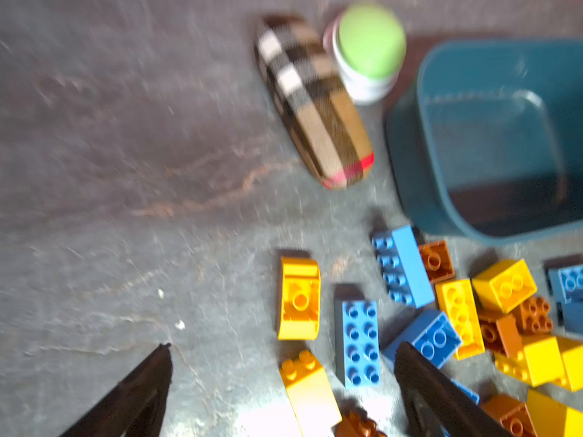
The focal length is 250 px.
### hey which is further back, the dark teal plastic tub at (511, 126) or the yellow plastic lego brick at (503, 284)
The dark teal plastic tub is farther.

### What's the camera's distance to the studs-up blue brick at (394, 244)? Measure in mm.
That's 214 millimeters.

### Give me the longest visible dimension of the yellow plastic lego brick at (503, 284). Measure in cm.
Approximately 5.6 centimeters.

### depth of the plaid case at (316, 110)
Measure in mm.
I'd estimate 207 millimeters.

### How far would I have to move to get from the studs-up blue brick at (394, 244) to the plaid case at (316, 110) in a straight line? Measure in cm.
Just about 12.7 centimeters.

